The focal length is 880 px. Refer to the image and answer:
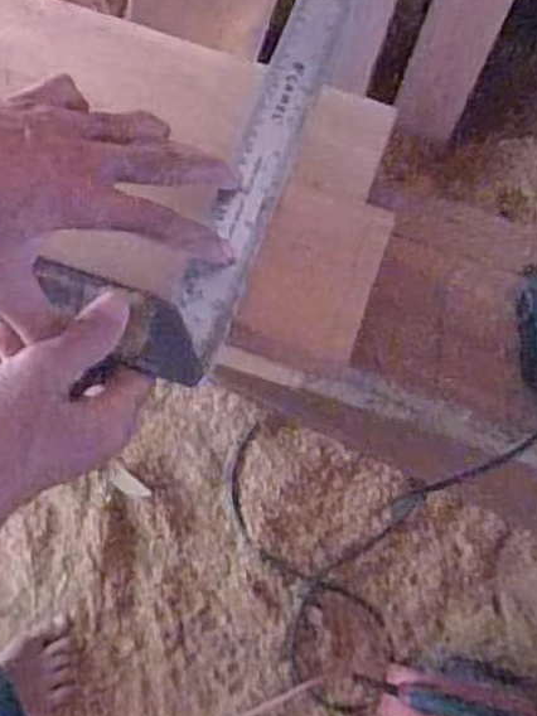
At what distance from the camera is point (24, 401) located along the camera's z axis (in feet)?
1.309

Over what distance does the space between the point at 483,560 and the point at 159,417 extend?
493 millimetres

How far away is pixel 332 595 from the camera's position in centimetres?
122.0

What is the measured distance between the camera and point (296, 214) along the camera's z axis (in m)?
0.498

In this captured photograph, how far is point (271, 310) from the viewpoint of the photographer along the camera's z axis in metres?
0.473

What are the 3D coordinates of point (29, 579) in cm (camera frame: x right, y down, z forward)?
(-33.1, 30.6, 119.6)

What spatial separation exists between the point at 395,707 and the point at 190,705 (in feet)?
0.894

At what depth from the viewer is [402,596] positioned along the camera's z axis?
4.011 feet

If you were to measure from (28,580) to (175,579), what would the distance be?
0.204 metres

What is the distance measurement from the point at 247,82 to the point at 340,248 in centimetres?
17.6

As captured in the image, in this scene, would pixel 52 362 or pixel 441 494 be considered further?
pixel 441 494

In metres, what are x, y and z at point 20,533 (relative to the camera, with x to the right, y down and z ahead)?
(-0.351, 0.248, 1.220)

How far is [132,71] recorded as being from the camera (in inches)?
23.80

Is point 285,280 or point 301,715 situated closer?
point 285,280

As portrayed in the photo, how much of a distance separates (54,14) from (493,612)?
96.4cm

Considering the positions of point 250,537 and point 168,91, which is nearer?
point 168,91

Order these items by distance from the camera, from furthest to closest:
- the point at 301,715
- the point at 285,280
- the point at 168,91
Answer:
the point at 301,715 > the point at 168,91 > the point at 285,280

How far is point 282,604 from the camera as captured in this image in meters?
1.213

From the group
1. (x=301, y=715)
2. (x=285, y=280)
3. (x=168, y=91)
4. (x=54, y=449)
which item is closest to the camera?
(x=54, y=449)

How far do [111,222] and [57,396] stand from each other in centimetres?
9.3

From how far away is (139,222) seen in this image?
442 millimetres

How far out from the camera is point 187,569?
121.8 centimetres

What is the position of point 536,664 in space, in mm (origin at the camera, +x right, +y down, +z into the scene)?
(356, 410, 1189)
